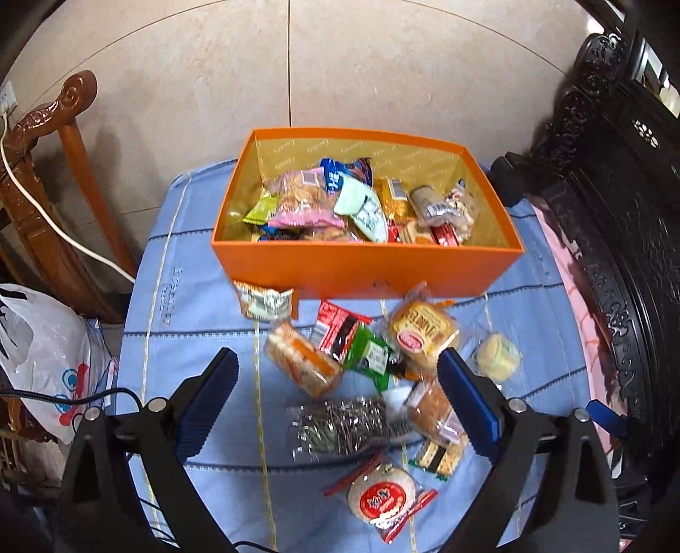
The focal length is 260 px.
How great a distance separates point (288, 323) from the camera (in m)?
0.26

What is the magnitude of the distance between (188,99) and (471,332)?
554mm

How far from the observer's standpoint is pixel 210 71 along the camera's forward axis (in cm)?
26.5

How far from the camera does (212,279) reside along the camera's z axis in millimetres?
325

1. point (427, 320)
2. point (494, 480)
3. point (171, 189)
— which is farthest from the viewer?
point (171, 189)

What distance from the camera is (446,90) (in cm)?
32.9

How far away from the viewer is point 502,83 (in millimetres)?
295

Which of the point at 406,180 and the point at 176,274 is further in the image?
the point at 406,180

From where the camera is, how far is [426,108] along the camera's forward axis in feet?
1.19

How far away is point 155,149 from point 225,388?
0.49 meters

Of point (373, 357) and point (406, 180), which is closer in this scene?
point (373, 357)

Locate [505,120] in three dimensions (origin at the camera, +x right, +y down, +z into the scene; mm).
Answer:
(329, -314, 366)

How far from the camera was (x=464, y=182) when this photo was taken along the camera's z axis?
0.36 meters

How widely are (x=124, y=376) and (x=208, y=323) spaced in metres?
0.15

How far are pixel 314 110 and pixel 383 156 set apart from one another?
13.7cm

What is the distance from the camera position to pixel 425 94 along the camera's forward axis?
0.34 m

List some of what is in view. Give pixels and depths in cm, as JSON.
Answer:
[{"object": "red circular label", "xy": [381, 498], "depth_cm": 20.0}, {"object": "red oval logo", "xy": [409, 340], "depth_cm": 24.4}, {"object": "orange cardboard box", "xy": [366, 266], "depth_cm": 25.5}]

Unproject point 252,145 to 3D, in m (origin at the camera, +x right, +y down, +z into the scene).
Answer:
(-0.120, -0.191, 0.323)
